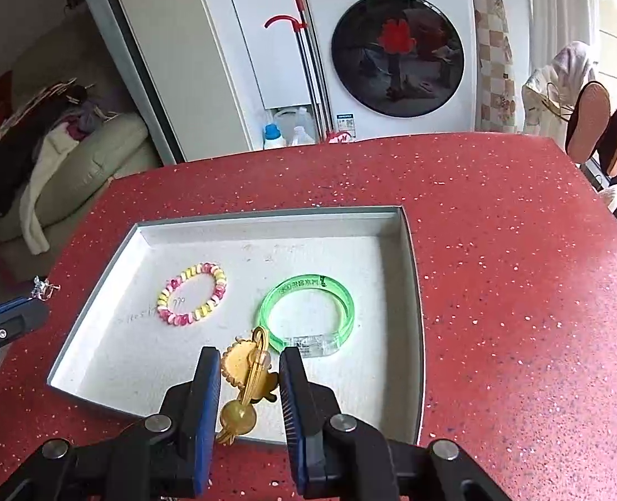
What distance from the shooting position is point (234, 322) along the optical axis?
0.920 feet

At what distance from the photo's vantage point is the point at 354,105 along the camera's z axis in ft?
4.08

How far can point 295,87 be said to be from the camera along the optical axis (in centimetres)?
125.7

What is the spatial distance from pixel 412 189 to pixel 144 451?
0.38 metres

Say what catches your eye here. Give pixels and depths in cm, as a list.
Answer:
- gold ornament (243, 377): 11.7 cm

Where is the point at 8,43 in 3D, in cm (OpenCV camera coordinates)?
(-191.0, -149.5, 130.6)

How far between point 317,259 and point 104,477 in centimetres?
27.9

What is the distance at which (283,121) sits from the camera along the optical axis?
136.3 centimetres

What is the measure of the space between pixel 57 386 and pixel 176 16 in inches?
39.69

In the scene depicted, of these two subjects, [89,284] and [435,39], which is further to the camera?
[435,39]

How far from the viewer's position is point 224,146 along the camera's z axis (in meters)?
1.13

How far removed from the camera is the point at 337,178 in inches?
16.52

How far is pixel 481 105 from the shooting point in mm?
1210

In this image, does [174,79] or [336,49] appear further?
[336,49]

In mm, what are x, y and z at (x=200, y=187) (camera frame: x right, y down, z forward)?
(-149, -90, 458)

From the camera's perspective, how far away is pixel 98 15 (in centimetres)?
76.3

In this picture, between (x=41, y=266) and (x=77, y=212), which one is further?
(x=41, y=266)

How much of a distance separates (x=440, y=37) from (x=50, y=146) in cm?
141.9
